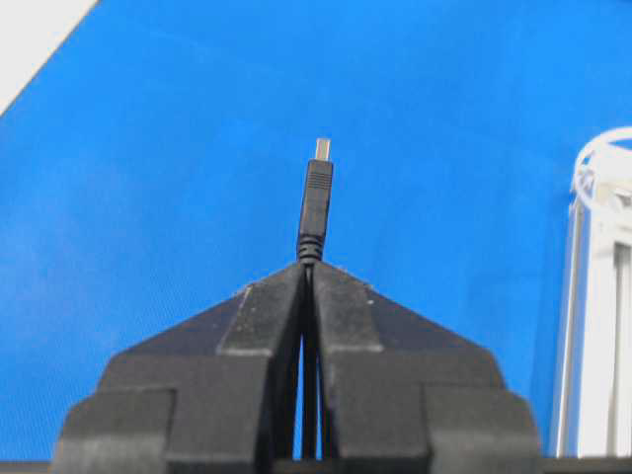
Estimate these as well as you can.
<question>What distance separates the point at x=537, y=386 from the camera, in cm?</question>
<answer>around 27.6cm</answer>
<question>ok so the point at x=469, y=234 and the point at x=553, y=416, which one is further away from the camera in this shot</question>
<answer>the point at x=469, y=234</answer>
<question>Does the point at x=563, y=189 appear deeper in the image than the point at x=24, y=264? True or false?</question>
<answer>true</answer>
<question>How far off is the point at x=96, y=112 from whoever took this picture, in cm?</question>
<answer>around 33.6cm</answer>
